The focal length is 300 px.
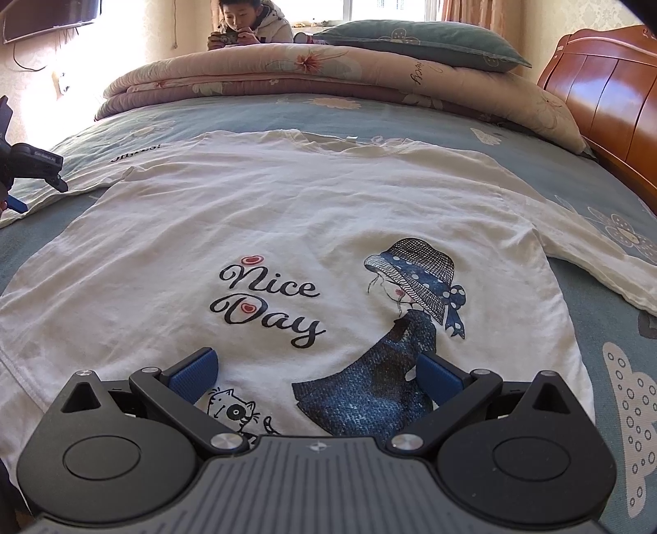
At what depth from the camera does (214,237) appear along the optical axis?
22.6 cm

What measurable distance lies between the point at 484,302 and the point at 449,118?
68.9 centimetres

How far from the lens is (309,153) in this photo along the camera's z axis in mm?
373

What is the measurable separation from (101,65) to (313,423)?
2.329 metres

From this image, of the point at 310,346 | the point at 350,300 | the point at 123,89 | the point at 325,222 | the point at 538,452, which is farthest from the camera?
the point at 123,89

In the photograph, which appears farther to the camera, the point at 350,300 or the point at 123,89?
the point at 123,89

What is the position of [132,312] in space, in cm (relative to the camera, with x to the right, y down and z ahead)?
(-11.8, 2.0, 16.9)

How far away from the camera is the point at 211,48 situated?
3.136 ft

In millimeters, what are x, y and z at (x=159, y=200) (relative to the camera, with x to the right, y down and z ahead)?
(-160, -83, 273)

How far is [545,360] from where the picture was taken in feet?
0.462

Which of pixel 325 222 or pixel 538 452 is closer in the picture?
pixel 538 452

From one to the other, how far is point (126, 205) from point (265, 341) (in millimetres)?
237

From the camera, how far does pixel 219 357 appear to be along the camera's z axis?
0.487ft

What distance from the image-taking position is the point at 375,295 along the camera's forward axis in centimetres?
18.2

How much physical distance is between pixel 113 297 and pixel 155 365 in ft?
0.238

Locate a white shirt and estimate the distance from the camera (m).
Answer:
(287, 214), 0.253 m

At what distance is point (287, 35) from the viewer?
1074 millimetres

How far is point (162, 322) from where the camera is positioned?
163mm
